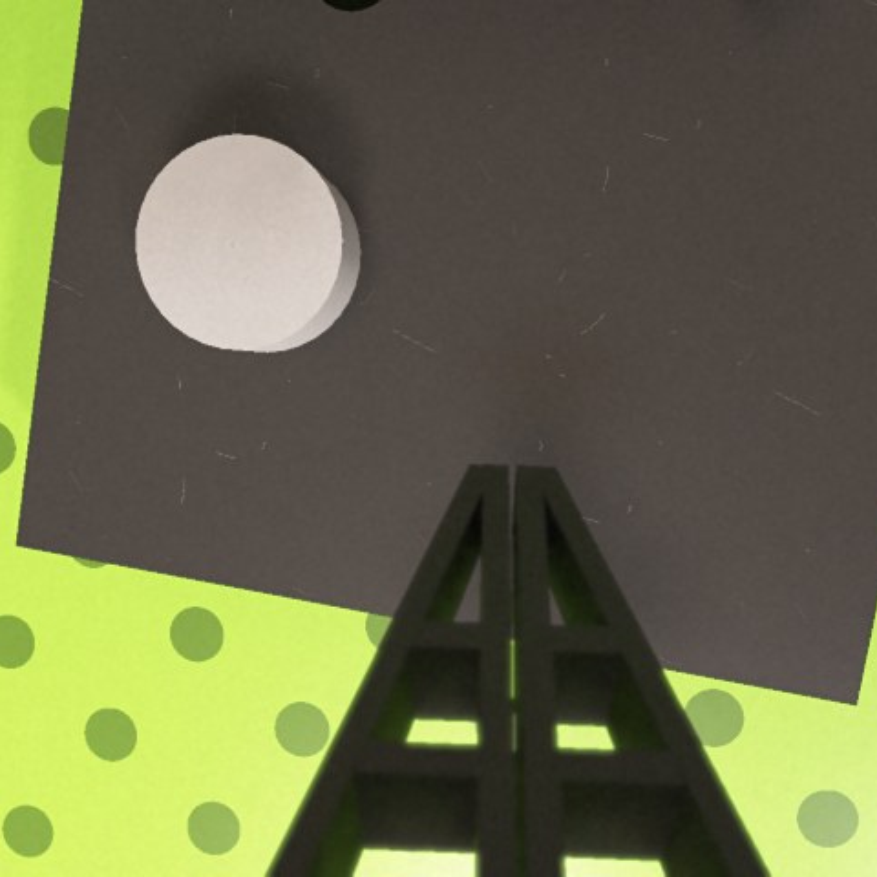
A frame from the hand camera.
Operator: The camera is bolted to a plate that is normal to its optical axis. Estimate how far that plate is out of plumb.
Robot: 82°.
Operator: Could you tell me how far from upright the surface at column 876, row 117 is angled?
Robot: 90°.
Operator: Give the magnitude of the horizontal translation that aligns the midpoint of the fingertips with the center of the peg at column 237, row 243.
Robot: 7 cm.
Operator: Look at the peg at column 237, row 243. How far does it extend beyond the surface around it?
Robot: 2 cm.
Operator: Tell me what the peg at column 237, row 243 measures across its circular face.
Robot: 4 cm.
